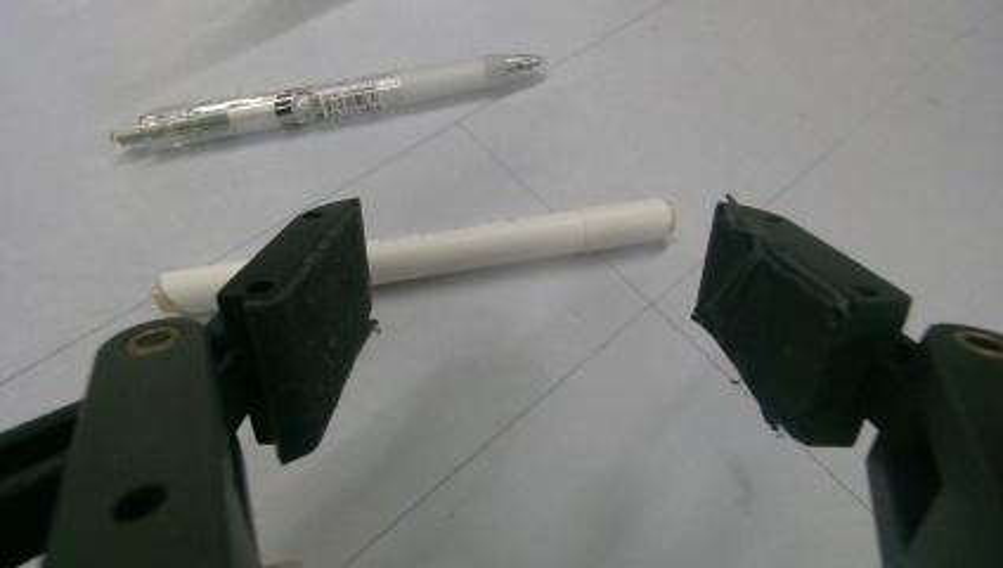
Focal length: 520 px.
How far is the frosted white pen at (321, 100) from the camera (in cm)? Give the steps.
Physical size ≈ 14.9 cm
Endpoints: (111, 137), (540, 62)
Size in the image = sqrt((540 - 111)^2 + (137 - 62)^2) = 436 px
Distance from the camera = focal length * physical size / size in the image = 520 * 14.9 / 436 = 17.8 cm
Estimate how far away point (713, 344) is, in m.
0.144
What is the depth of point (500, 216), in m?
0.163
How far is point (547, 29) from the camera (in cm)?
20.7
